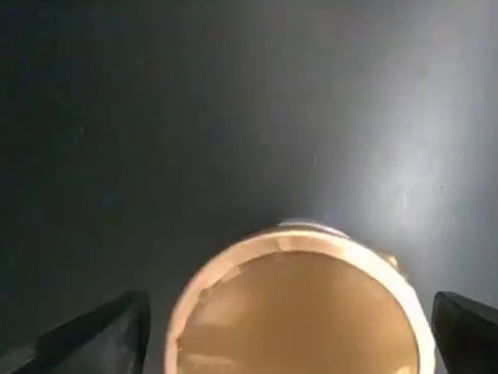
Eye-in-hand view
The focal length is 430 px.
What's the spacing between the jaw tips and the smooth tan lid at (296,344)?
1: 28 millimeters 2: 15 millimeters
2
